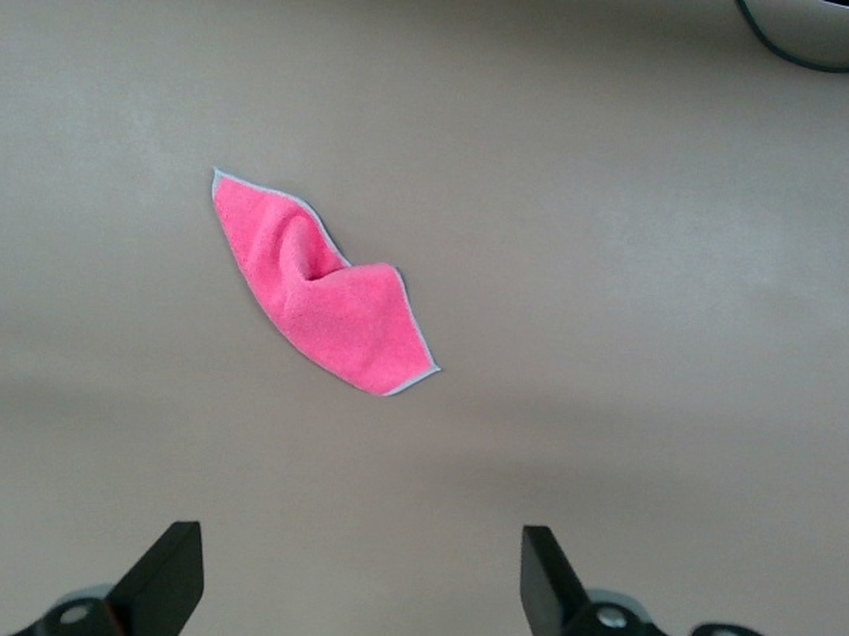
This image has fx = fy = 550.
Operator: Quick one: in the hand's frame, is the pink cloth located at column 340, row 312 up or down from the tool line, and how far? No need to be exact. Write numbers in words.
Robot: Four centimetres up
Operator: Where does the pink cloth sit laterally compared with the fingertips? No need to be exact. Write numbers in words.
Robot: Five centimetres left
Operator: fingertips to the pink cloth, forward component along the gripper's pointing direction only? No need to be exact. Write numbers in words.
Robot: Thirty-nine centimetres
